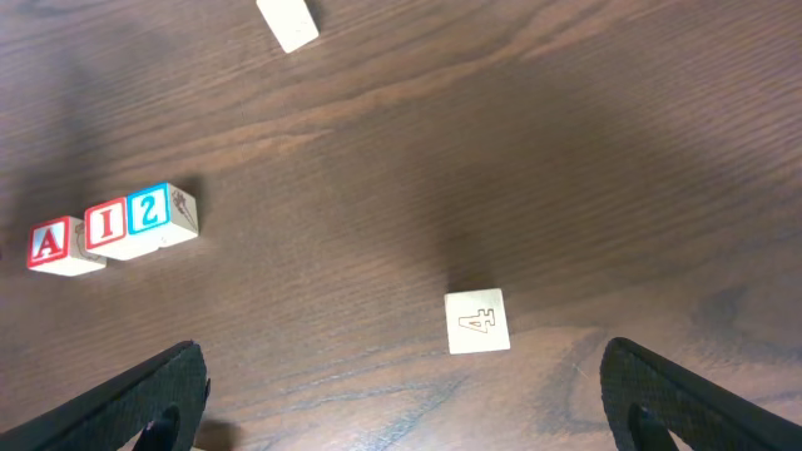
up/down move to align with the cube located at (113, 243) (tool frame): down 4.6 centimeters
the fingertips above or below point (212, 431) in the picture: above
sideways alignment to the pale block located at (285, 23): left 8.3 centimeters
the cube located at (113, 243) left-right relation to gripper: left
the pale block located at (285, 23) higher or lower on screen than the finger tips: higher
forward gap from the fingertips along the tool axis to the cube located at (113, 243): 15.3 centimeters
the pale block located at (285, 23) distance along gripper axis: 25.5 centimeters
